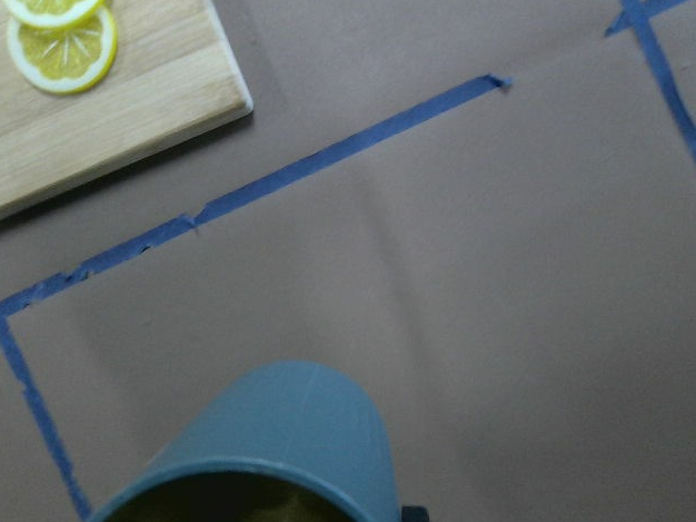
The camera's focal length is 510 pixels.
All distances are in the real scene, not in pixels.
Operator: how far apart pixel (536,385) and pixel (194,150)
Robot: The distance from pixel (536,385) to pixel (194,150) is 226 mm.
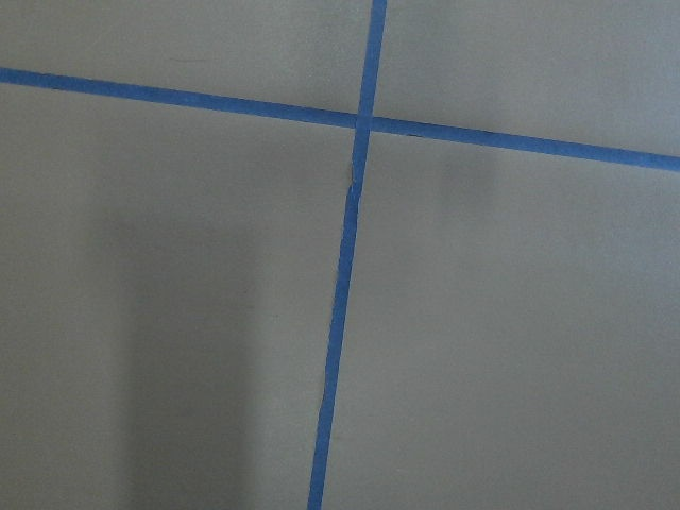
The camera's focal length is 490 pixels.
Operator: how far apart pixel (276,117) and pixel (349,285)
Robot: The distance from pixel (276,117) to pixel (349,285) is 127 mm.
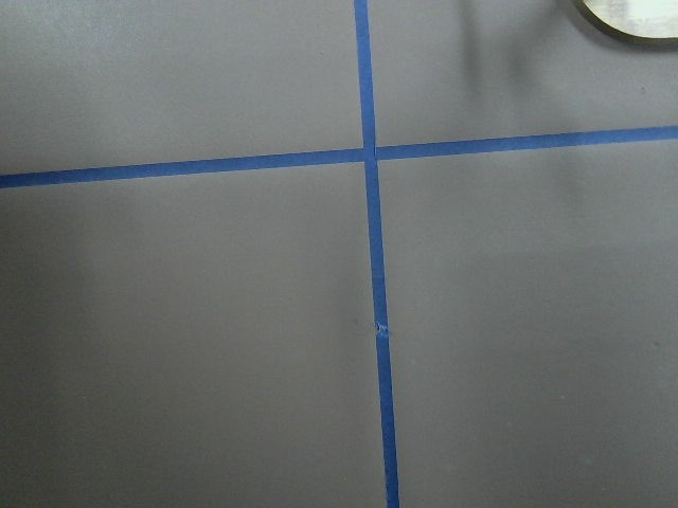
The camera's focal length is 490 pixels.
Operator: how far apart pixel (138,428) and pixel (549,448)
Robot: The distance from pixel (138,428) to pixel (549,448) is 318 mm.
